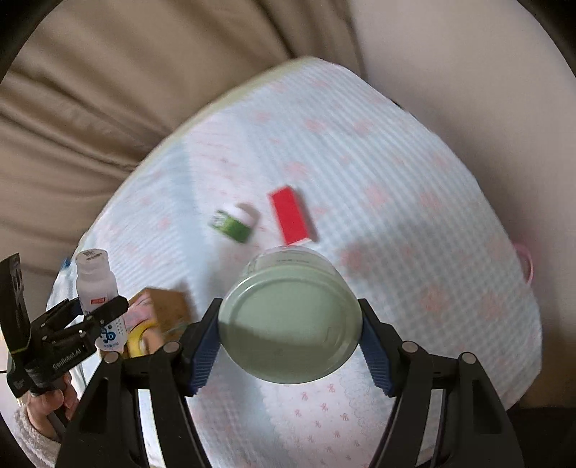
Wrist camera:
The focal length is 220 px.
[request] Tell me how far into the scene the red box near x=292, y=216 sits, measured from the camera. [cm]
[reply] 34.0 cm
[request] Work out how far the red box near x=292, y=216 is from pixel x=182, y=115. [cm]
[reply] 59.2 cm
[request] Is the pale green round jar near x=292, y=320 more distant from the camera than 5 cm?
[reply] Yep
[request] What depth does the camera see pixel x=178, y=282 at in cm?
[reply] 42.5 cm
[request] How far from the camera would you say the small green-and-white jar near x=236, y=221 is in cm?
[reply] 35.4 cm
[request] Which is the closer of the two, pixel x=268, y=158 or pixel x=182, y=115?
[reply] Pixel x=268, y=158
[request] From the camera's point of view, is pixel x=377, y=333 or pixel x=302, y=157 farther away?
[reply] Pixel x=302, y=157
[request] Checking: how far is pixel x=158, y=135 from my camera right now in cm?
[reply] 65.1 cm
